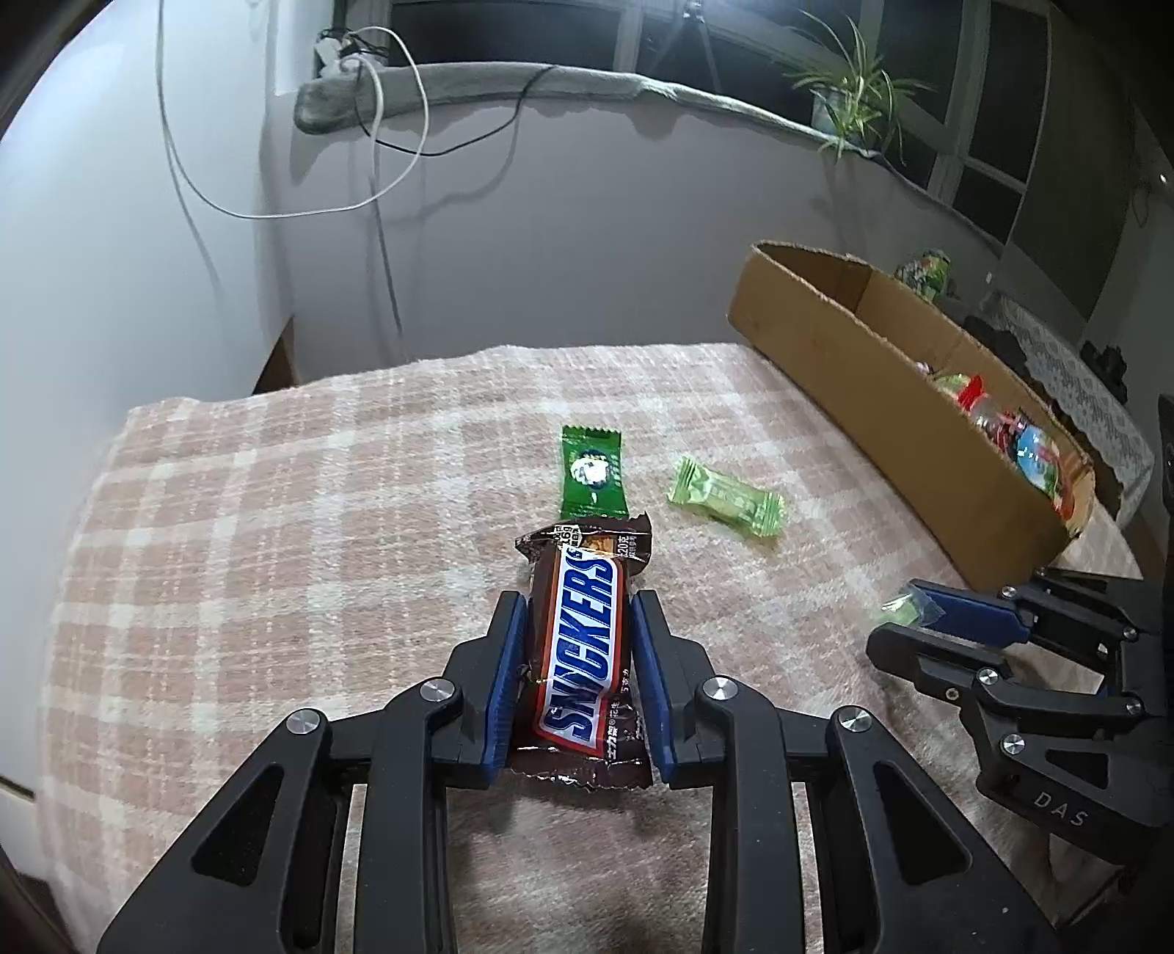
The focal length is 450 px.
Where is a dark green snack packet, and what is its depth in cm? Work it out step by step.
Position in the image: (593, 485)
Endpoints: (563, 472), (621, 472)
Apparent size = 621 - 563 = 58 px
True size: about 2.2 cm
Distance = focal length * true size / apparent size = 450 * 2.2 / 58 = 17.1 cm
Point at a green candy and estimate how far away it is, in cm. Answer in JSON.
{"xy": [698, 488], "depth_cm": 17.2}
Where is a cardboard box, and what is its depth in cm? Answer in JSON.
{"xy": [841, 326], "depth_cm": 19.0}
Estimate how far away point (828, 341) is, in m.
0.204
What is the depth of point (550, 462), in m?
0.177
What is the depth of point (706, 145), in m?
0.474
